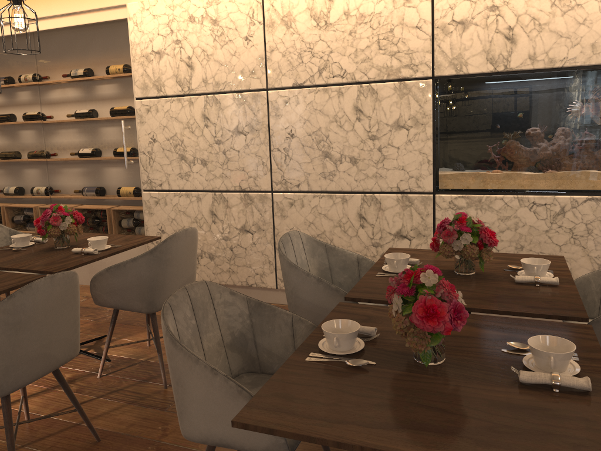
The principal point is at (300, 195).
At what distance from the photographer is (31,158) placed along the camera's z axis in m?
5.06

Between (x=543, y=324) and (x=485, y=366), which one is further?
(x=543, y=324)

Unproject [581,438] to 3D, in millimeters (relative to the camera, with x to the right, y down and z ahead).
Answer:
(622, 537, 1149)

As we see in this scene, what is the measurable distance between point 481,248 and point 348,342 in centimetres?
101

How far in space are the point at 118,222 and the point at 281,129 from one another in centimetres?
186

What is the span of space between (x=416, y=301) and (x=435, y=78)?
2.42m

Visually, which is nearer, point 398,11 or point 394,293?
point 394,293

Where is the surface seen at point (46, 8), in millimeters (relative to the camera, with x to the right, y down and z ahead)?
(-2302, -1688, 4701)

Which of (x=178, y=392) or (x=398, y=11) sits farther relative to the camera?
(x=398, y=11)

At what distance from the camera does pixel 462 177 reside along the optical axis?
356 cm

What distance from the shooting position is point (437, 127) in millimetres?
3575

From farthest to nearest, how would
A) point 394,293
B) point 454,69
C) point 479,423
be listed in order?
1. point 454,69
2. point 394,293
3. point 479,423

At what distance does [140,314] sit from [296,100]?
2.08 m

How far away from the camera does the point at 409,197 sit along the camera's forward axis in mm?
3693

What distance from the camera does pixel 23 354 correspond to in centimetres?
206

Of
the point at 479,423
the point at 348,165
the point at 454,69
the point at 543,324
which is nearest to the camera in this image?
the point at 479,423

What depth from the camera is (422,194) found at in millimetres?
3663

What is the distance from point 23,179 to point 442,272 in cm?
437

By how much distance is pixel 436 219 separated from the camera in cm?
364

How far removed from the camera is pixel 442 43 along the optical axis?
137 inches

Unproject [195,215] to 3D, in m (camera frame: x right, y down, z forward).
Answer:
(-0.89, 0.17, 4.38)

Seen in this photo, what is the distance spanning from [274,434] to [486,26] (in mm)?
2978

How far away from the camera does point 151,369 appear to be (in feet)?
10.4
